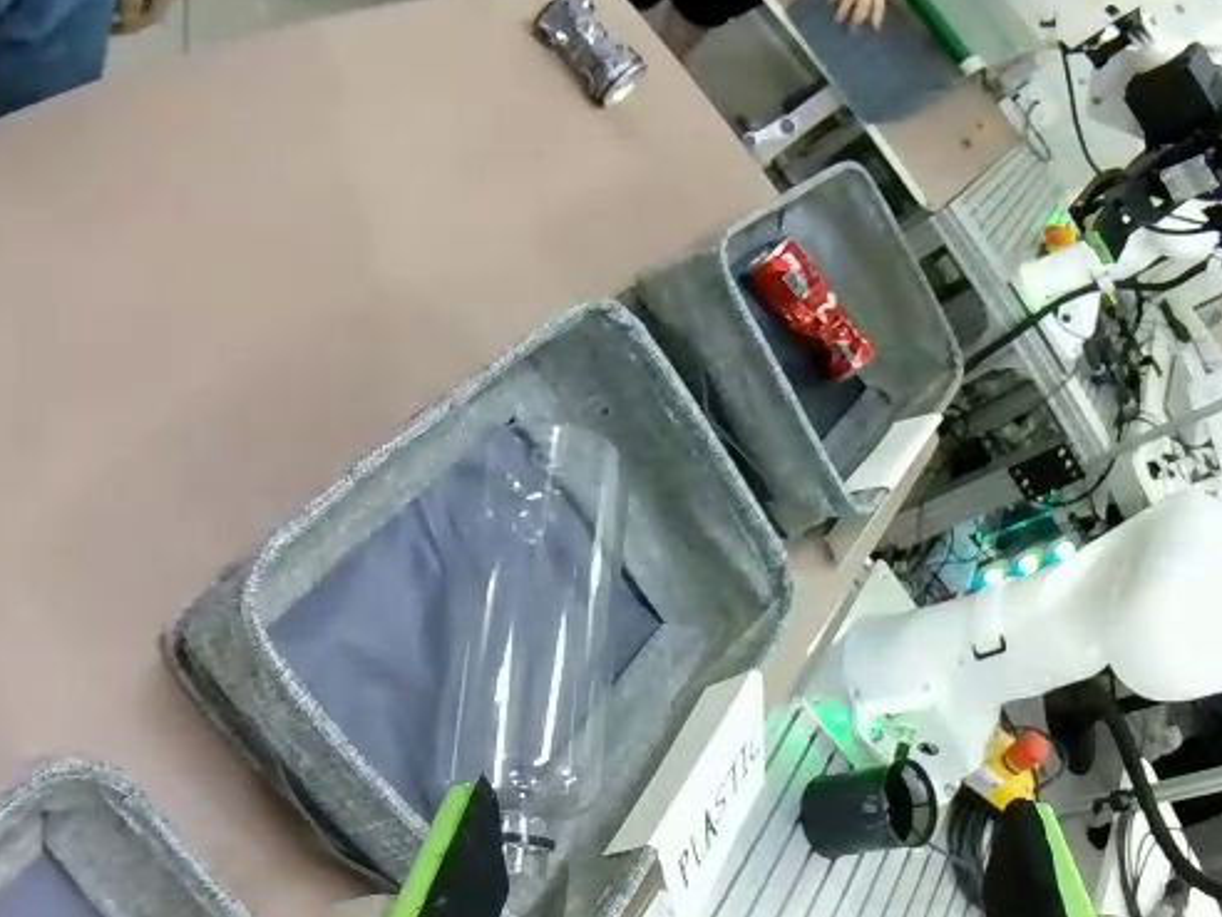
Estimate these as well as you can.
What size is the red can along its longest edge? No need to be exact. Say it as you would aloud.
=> Thirteen centimetres.
